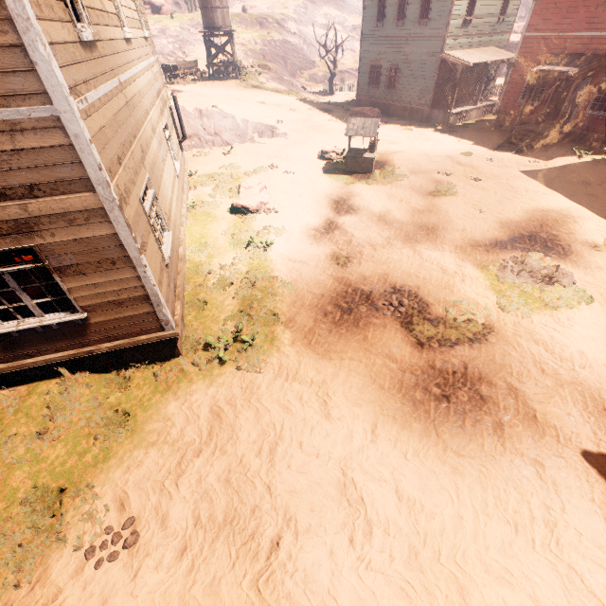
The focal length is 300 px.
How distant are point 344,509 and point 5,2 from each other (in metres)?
7.55

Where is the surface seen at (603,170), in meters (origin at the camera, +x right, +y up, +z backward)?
(13.97, 6.14, -14.08)

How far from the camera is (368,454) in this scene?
213 inches

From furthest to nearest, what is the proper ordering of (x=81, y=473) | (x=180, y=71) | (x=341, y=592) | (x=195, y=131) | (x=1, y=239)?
1. (x=180, y=71)
2. (x=195, y=131)
3. (x=81, y=473)
4. (x=1, y=239)
5. (x=341, y=592)

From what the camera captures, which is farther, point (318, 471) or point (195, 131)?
point (195, 131)

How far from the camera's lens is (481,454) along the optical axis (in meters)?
5.34

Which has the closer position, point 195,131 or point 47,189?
point 47,189

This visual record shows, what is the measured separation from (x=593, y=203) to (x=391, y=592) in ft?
50.8

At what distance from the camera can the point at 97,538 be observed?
462 cm

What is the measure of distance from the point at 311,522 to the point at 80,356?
5375 millimetres

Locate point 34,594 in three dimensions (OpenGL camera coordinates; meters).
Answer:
(-3.71, -4.02, -4.18)

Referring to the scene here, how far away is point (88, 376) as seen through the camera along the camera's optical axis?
6523 mm

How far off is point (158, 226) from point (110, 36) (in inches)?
148

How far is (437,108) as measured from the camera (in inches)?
887

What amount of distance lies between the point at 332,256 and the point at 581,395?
704 centimetres

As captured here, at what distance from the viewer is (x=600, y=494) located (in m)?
4.84

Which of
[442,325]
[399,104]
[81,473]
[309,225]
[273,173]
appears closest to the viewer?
[81,473]

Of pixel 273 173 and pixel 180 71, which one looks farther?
pixel 180 71

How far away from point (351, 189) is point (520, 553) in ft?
43.7

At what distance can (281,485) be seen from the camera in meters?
5.10

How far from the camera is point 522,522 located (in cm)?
461

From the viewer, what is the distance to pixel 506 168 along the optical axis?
50.7 ft

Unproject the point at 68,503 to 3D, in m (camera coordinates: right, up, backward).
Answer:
(-3.86, -3.30, -4.99)
